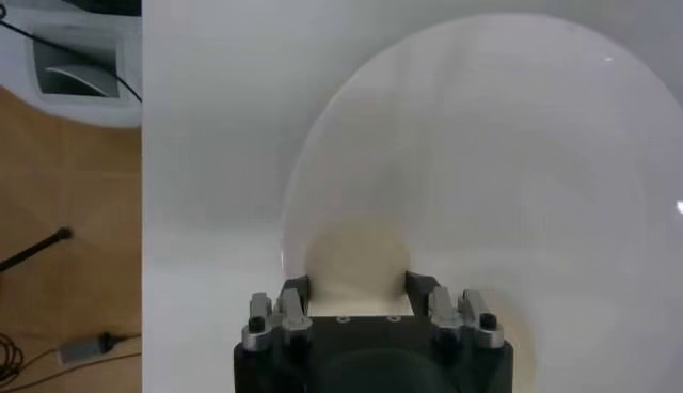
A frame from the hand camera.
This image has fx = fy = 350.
Find the depth of point column 19, row 158. ~39.0 in
Tell me the distance between point column 402, row 206 and point column 655, row 60. ~8.8 in
From the camera, how far is point column 295, row 28? ~10.1 in
How far does the camera sit from point column 655, row 60? ~10.4 in
What's the distance between point column 295, row 28 and point column 612, row 157? ~10.1 in
What's the as-the-crow-flies distance from point column 485, row 37 to point column 482, row 90? ~1.4 in
How far back from the lens is point column 482, row 90? ~10.0 in
